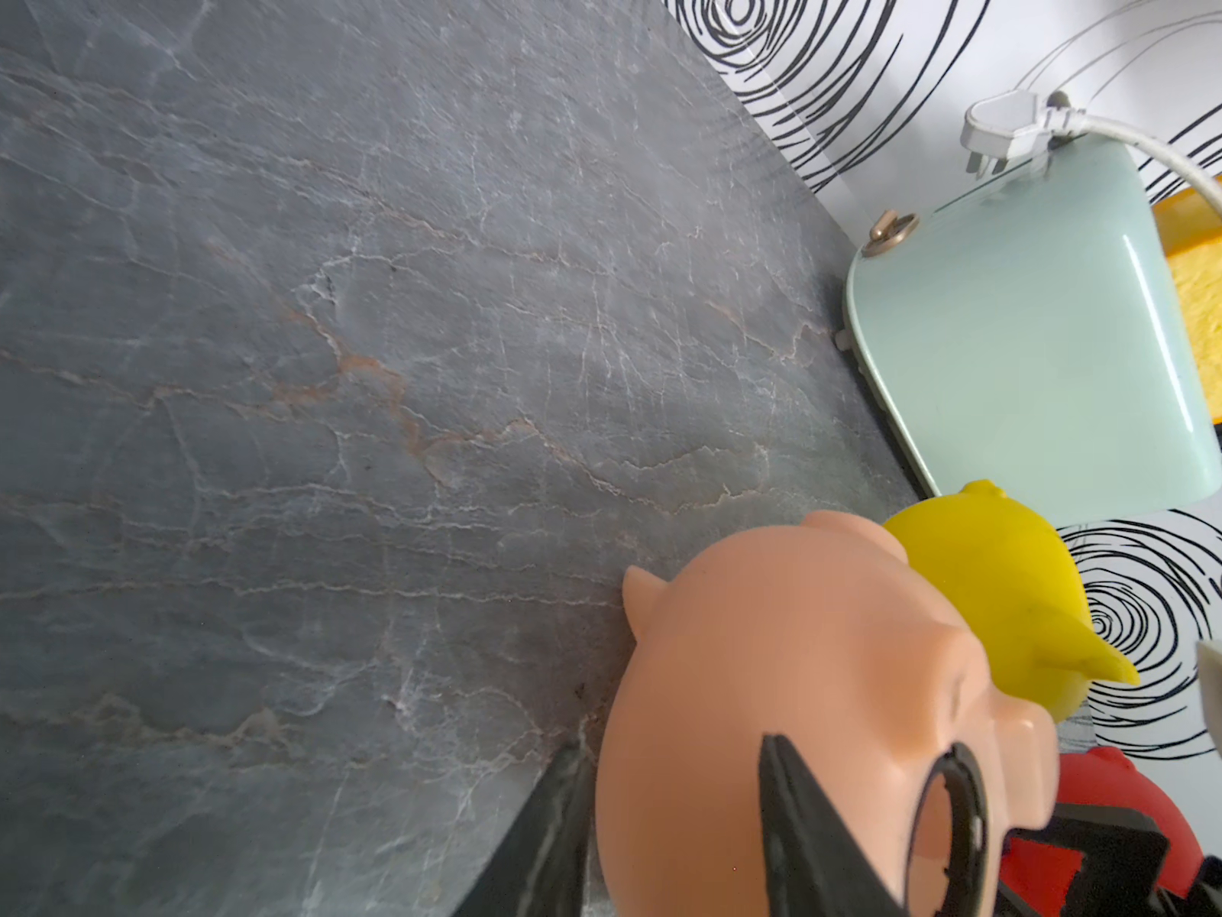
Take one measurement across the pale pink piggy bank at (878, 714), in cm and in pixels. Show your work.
True size ≈ 11.1 cm
Edge pixels: (611, 714), (1047, 714)
Apparent size = 1047 - 611 = 436 px
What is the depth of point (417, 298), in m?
0.155
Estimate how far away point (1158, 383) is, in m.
0.279
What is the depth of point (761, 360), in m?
0.286
